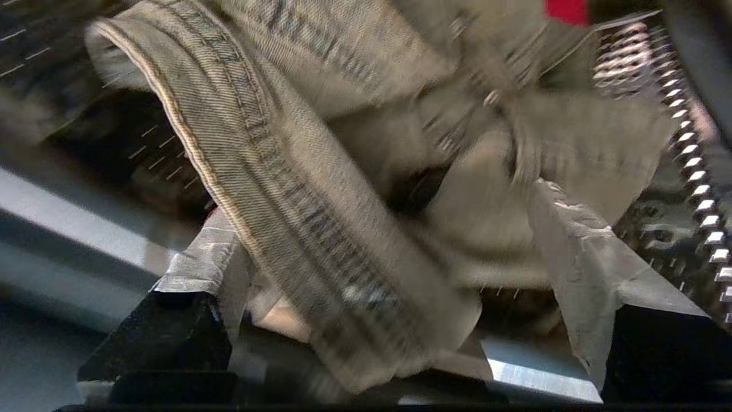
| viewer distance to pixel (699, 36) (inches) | 9.9 |
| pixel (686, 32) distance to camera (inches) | 10.3 |
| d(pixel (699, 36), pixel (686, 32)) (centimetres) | 1.3 |
